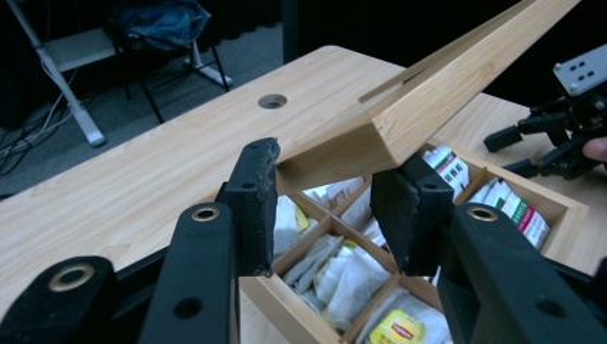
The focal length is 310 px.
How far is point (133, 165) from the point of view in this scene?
42.6 centimetres

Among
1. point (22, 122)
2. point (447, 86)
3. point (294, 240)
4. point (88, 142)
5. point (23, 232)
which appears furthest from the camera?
point (22, 122)

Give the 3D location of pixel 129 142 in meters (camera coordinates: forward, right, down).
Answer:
(0.464, -0.262, -0.045)

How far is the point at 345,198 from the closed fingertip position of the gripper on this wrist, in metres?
0.183

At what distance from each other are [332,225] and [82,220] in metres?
0.300

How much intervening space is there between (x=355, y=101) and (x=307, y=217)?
0.308 meters

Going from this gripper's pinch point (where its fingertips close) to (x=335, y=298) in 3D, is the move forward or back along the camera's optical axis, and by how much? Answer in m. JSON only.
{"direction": "forward", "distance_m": 0.105}

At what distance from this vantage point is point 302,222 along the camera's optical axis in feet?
0.885

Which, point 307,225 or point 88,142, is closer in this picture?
point 307,225

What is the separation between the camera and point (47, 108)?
1.802m

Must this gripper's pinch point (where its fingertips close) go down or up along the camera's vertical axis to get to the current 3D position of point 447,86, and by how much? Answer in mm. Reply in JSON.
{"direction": "up", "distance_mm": 26}

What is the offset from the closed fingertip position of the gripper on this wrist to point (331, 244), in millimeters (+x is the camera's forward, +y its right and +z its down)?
(132, 12, 54)

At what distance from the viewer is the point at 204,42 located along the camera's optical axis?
2275 millimetres

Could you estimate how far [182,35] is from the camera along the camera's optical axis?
4.765 ft

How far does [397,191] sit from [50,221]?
42.4 cm

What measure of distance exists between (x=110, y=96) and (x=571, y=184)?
220.6 cm

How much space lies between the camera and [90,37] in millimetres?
1594

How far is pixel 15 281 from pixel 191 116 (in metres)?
0.302

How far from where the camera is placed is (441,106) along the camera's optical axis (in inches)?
3.32

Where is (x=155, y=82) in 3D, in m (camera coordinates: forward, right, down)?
(1.997, -0.958, -0.580)

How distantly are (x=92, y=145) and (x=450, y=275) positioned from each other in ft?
6.011

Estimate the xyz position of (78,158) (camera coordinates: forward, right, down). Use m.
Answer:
(1.490, -1.091, -0.067)

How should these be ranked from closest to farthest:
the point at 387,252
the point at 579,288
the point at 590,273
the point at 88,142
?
the point at 579,288 < the point at 387,252 < the point at 590,273 < the point at 88,142

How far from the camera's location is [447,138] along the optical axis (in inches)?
17.41

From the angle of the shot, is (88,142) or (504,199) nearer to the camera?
(504,199)

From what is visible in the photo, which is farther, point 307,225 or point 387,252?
point 307,225

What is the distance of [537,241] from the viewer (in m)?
0.250
